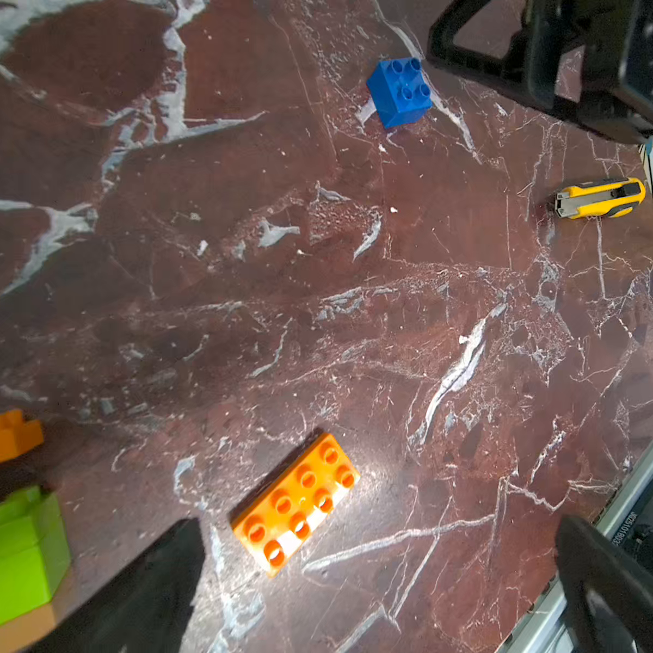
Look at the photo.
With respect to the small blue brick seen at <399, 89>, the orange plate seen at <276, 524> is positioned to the left in the frame.
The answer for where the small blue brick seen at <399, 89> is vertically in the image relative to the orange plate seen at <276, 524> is up.
